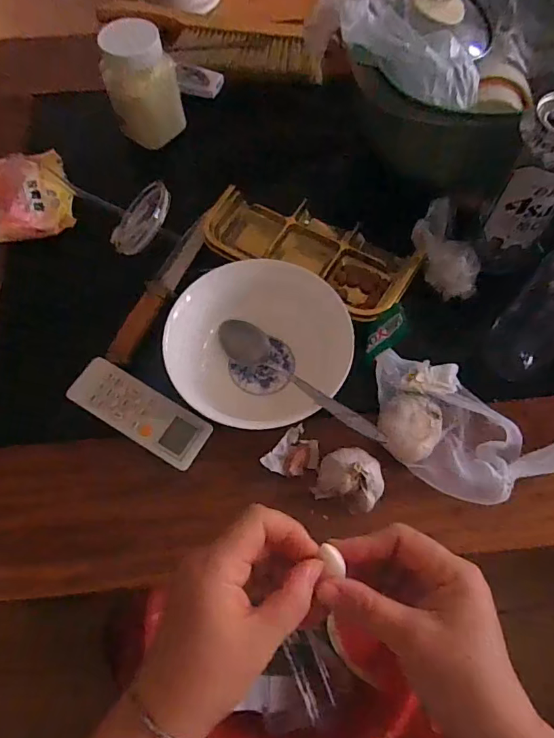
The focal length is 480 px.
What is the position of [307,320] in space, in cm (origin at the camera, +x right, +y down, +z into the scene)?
(2.9, -4.6, 45.4)

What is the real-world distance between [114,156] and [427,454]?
1.828 ft

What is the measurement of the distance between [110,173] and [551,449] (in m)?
0.62

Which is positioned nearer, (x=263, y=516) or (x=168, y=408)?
(x=263, y=516)

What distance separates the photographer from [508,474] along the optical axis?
388 millimetres

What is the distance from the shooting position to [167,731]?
22.7 centimetres

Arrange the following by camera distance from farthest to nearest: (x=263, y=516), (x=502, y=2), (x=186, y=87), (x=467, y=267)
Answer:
(x=186, y=87) → (x=502, y=2) → (x=467, y=267) → (x=263, y=516)

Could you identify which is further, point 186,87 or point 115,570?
point 186,87

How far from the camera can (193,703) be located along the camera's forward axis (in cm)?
23.2

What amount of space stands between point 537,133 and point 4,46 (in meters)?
0.65

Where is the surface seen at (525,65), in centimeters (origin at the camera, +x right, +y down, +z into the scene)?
(24.7, -30.2, 47.4)

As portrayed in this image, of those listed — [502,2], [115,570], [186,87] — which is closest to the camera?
[115,570]

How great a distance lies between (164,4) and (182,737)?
1656 mm

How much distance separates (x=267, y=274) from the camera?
45.3 centimetres

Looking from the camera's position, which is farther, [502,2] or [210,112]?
[210,112]

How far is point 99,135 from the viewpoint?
627 millimetres

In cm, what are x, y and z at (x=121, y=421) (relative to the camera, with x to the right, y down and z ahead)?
(-13.7, 4.6, 41.9)

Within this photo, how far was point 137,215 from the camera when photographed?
0.51 m

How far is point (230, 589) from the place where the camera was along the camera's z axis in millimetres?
249

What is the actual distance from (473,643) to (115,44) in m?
0.60

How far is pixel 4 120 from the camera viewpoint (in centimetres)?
60.4

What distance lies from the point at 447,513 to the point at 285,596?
0.654ft

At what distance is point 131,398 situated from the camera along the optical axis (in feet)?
1.40
